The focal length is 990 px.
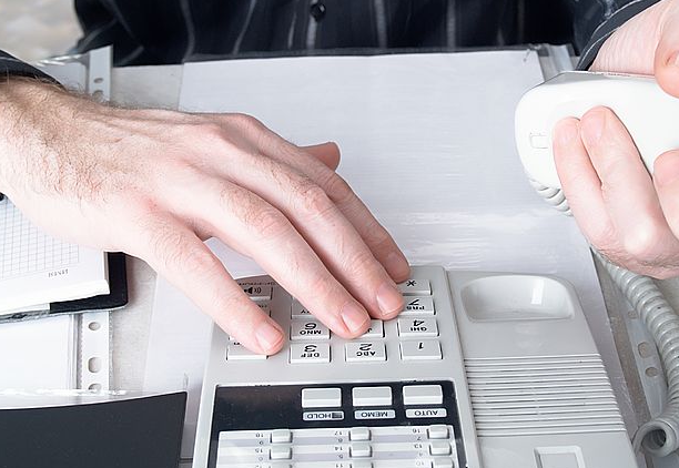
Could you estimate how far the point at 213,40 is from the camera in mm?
958

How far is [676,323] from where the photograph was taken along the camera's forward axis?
556mm

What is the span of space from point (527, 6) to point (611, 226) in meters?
0.52

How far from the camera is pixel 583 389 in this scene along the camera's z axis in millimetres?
482

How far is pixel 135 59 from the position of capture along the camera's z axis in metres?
0.97

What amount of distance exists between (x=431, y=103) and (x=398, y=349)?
0.30 m

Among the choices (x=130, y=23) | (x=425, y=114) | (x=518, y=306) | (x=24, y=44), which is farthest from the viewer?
(x=24, y=44)

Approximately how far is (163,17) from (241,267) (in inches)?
16.4

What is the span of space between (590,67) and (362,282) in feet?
0.82

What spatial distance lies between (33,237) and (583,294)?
34cm

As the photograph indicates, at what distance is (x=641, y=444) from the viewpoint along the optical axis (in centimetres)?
50

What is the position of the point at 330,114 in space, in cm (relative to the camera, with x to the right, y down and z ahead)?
(-1, -9, 74)

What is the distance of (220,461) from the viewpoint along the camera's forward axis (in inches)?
17.5

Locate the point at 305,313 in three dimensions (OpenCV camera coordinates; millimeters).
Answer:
(-18, 42, 529)

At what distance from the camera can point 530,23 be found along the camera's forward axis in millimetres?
1001

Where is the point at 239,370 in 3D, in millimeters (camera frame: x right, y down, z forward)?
(-49, 68, 492)

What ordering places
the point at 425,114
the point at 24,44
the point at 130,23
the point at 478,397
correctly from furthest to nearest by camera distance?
the point at 24,44 → the point at 130,23 → the point at 425,114 → the point at 478,397

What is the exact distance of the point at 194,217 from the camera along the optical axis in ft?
1.84

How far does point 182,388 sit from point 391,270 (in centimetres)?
13

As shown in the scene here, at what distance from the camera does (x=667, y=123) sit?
480mm

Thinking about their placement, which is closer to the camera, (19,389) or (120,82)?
(19,389)

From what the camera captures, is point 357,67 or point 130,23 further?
point 130,23

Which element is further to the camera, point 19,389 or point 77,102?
point 77,102
